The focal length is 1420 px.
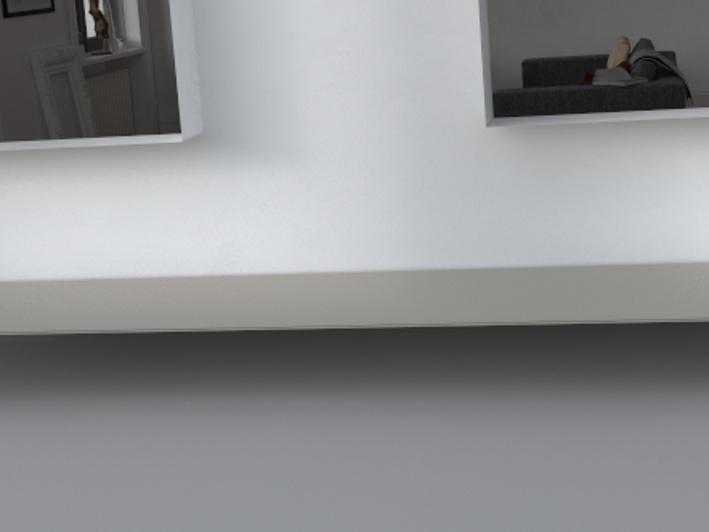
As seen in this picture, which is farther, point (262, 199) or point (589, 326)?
point (589, 326)

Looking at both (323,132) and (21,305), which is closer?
(323,132)

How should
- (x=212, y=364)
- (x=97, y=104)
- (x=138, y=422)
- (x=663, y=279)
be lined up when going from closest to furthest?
(x=663, y=279), (x=138, y=422), (x=212, y=364), (x=97, y=104)

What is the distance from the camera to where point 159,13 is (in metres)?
13.3

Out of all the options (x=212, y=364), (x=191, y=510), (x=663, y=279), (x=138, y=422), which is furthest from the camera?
(x=212, y=364)

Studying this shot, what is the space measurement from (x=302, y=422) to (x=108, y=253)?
1.16 metres

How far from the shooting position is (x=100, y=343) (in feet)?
25.8

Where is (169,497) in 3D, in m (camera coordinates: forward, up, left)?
(5.52, -0.89, 0.71)

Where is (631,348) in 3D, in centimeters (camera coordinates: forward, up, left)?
(701, -40, -136)

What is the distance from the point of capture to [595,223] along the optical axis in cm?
599

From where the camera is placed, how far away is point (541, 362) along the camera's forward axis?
6.89 metres

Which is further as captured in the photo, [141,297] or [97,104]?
[97,104]

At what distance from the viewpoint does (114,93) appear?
501 inches

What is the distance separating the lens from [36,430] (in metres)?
6.45

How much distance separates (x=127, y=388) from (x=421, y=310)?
5.38 feet

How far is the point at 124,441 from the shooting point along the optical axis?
6207 mm

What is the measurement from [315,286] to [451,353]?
1.15 metres

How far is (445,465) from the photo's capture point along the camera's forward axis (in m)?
5.64

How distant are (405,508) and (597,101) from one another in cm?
460

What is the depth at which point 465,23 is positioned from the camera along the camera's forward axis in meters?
5.90

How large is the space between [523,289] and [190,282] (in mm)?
1492

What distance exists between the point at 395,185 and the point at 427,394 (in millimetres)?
1035

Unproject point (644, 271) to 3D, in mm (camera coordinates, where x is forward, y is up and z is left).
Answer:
(5991, -22, -1216)
